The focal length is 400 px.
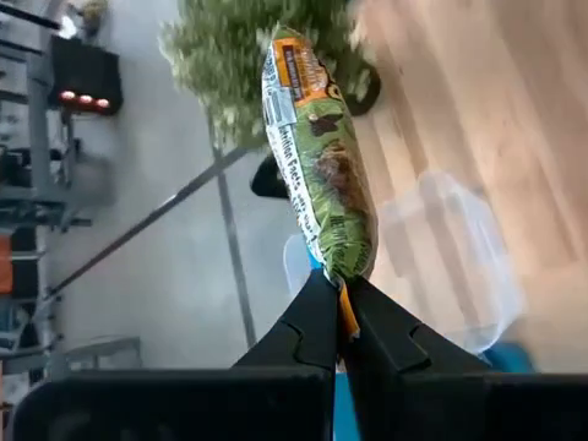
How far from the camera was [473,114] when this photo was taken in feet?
1.212

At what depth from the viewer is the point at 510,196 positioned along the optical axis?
0.346 metres

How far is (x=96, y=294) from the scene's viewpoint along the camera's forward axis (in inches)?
134.71

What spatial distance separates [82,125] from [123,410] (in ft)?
14.127

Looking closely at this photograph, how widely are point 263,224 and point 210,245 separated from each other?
0.476 meters

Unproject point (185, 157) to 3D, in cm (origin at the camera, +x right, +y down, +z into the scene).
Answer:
(-64.8, -37.8, 240.8)

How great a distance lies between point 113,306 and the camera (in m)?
3.144

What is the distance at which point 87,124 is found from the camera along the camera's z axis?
3661 millimetres

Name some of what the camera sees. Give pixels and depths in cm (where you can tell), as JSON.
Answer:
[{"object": "clear bin", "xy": [453, 265]}, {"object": "bar", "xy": [319, 159], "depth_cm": 10.7}, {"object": "plant", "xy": [259, 54]}]

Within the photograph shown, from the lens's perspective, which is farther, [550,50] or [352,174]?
[550,50]

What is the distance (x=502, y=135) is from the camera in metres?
0.350

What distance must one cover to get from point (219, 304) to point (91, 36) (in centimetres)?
277.5

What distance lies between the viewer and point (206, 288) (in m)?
2.203

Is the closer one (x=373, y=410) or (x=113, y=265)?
(x=373, y=410)

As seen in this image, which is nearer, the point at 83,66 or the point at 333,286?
the point at 333,286

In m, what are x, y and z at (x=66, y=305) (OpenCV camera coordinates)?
(-2.255, 0.848, 3.994)

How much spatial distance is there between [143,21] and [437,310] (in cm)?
319.5

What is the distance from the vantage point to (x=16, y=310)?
3519 mm
